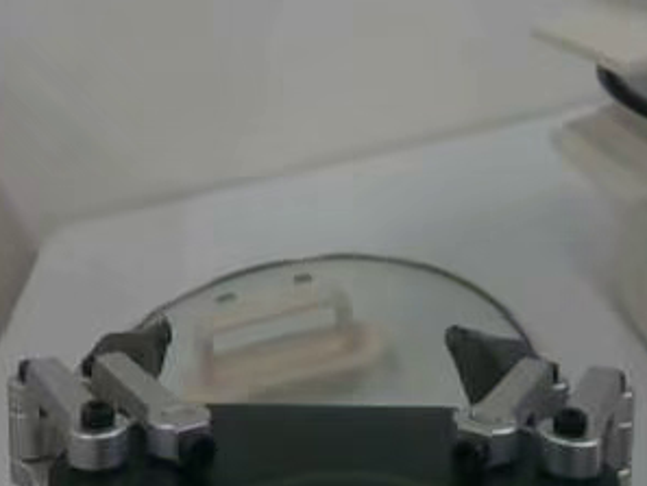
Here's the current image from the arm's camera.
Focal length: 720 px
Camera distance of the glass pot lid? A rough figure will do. 16 inches
